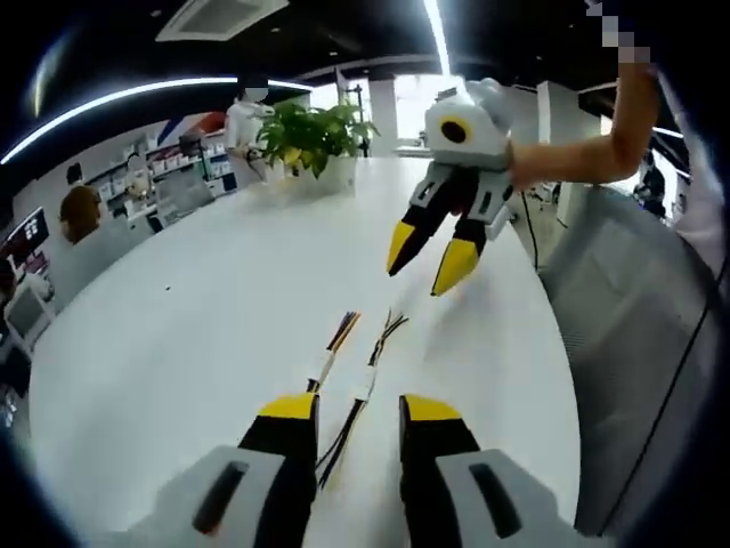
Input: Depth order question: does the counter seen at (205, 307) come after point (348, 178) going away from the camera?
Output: No.
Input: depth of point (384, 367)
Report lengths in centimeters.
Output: Roughly 20.0 centimeters.
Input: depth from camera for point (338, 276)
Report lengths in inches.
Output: I'd estimate 12.8 inches.
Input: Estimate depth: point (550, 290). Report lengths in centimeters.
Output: Maybe 26.4 centimeters.
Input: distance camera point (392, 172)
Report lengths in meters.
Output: Close to 1.038 meters.
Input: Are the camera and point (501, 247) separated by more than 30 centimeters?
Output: Yes.
